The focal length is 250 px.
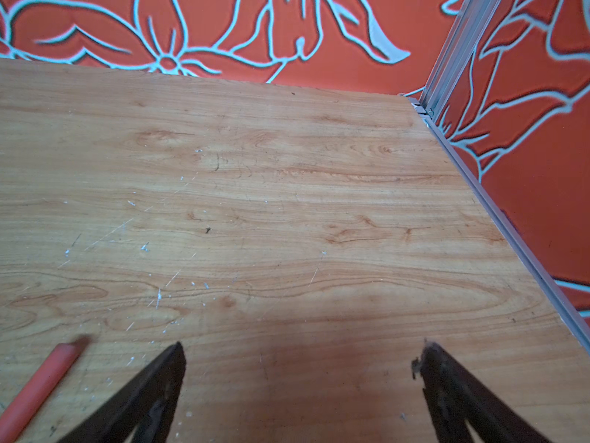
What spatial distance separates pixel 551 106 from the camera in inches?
10.75

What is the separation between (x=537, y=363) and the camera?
17.3cm

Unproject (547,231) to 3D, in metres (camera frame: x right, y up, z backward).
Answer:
(0.294, -0.011, -0.280)

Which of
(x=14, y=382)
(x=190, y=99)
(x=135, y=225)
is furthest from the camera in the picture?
(x=190, y=99)

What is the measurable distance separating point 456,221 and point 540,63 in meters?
0.22

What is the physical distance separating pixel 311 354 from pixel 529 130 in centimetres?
36.4

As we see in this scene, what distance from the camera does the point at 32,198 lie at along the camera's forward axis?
21.4cm

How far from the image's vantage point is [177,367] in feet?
0.30

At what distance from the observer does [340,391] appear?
152mm

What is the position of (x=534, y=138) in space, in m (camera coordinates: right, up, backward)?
(0.293, 0.095, -0.291)

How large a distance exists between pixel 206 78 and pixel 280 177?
230 millimetres

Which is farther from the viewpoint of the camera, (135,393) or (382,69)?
(382,69)

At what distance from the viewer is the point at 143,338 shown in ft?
0.52

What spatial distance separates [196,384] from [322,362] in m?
0.07

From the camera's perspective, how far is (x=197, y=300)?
0.18 meters

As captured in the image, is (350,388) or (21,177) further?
(21,177)

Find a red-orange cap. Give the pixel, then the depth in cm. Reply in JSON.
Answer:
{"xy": [33, 391], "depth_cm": 13.2}

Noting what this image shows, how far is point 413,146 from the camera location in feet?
1.08
